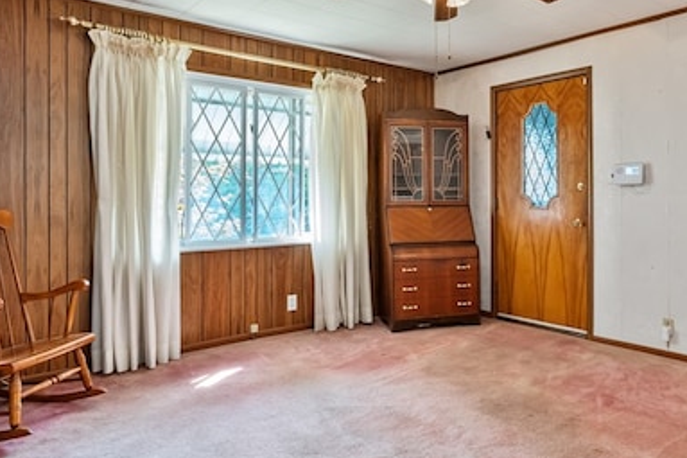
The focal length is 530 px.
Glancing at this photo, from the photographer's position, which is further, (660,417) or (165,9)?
(165,9)

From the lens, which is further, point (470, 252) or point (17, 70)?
point (470, 252)

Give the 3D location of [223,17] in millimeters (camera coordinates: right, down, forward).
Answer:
(-803, -1476, 3854)

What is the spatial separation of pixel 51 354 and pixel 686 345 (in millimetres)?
3717

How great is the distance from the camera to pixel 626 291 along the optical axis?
143 inches

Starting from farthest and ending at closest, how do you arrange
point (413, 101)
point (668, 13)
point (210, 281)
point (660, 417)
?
1. point (413, 101)
2. point (210, 281)
3. point (668, 13)
4. point (660, 417)

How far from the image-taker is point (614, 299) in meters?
3.73

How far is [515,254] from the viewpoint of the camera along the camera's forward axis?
4512mm

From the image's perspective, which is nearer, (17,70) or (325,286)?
(17,70)

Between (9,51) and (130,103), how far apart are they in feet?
2.14

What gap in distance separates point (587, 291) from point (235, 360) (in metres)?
2.62

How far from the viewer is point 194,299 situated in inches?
163

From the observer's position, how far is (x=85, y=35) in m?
3.67

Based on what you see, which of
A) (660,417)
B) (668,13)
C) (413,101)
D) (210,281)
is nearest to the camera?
(660,417)

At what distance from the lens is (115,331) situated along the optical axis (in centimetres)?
367

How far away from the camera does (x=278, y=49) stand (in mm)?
4398

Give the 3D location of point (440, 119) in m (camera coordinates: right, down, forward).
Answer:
(0.87, -0.97, 4.60)

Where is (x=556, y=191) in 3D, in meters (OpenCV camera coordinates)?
(1.75, -0.31, 4.13)

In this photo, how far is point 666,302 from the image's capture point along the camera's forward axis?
134 inches

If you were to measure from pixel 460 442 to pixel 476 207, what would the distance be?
285cm

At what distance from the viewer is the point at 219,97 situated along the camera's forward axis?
4.23m

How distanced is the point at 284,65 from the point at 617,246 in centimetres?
295

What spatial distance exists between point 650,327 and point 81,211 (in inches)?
152
